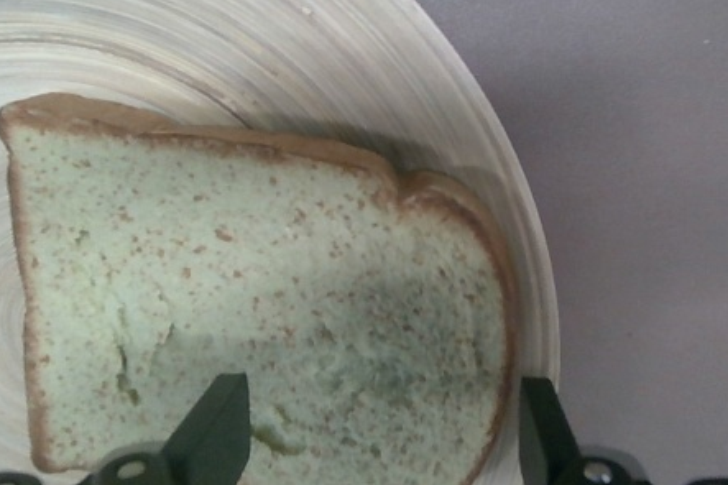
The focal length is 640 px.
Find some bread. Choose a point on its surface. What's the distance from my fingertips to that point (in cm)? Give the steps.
Where the fingertips would meet: at (389, 405), depth ≈ 16.4 cm
Bread: at (188, 254), depth ≈ 17.0 cm
Forward = object depth - fingertip depth = 17.0 - 16.4 = 0.6 cm
Right of the fingertips ≈ -5.4 cm
Down from the fingertips ≈ -3.8 cm
Total distance = √(forward² + right² + down²) = √(0.6² + (-5.4)² + (-3.8)²) = 6.6 cm
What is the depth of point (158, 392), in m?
0.181
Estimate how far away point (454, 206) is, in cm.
15.8
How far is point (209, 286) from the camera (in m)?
0.171
